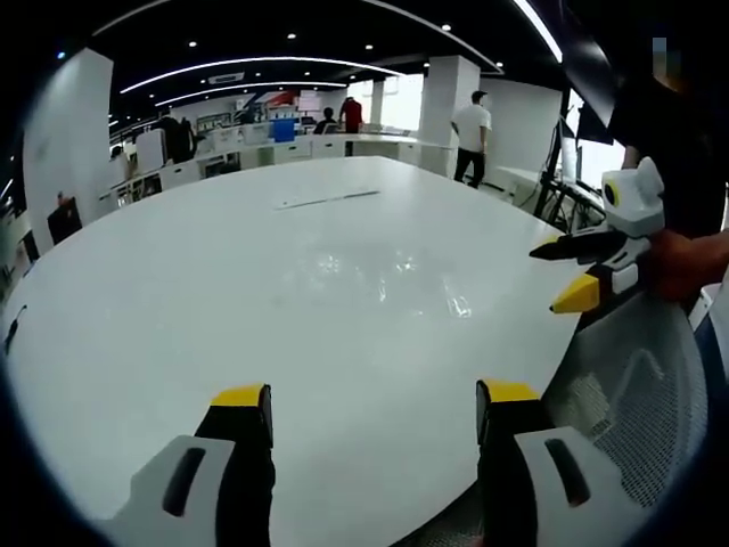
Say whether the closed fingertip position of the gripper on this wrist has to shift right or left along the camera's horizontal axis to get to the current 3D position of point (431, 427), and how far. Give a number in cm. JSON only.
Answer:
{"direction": "right", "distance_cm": 5.4}

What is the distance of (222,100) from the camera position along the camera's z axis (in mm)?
4449

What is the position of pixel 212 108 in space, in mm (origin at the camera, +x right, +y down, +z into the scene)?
(-4404, -4596, 4429)

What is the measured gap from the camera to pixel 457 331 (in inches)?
10.30

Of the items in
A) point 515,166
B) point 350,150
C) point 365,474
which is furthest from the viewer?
point 515,166

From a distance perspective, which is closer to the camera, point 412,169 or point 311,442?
point 311,442

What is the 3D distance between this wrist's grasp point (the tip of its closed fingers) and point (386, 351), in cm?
11.6

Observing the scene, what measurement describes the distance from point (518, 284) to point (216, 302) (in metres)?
0.454

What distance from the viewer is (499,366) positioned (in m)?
0.220

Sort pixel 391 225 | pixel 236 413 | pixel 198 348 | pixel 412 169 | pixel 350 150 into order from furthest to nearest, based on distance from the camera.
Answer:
pixel 350 150 → pixel 412 169 → pixel 391 225 → pixel 198 348 → pixel 236 413

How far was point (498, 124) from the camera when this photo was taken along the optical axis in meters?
3.788

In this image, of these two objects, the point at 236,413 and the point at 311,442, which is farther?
the point at 311,442

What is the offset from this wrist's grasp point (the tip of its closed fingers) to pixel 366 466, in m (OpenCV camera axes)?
(0.000, 0.096, 0.015)

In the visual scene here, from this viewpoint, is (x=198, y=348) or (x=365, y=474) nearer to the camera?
(x=365, y=474)

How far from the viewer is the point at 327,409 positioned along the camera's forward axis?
17.8 centimetres

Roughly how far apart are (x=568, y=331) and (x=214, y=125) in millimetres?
7613

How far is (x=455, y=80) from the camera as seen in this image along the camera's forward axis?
3.092 m

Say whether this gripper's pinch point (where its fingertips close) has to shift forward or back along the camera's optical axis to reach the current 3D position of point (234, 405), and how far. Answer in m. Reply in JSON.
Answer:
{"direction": "back", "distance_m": 0.048}

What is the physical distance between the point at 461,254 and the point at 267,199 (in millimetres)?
490

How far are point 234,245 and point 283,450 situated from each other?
1.138ft

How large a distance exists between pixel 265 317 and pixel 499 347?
0.274 m

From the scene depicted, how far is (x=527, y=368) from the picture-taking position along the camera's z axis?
21.5cm

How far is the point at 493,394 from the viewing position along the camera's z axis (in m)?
0.082

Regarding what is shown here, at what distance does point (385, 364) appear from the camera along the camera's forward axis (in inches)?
8.76

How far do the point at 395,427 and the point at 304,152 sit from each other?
2.680 meters

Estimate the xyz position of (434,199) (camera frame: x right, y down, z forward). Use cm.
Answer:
(18.6, -21.2, 65.7)

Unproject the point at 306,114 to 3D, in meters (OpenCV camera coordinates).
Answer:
(-1.808, -4.553, 5.646)
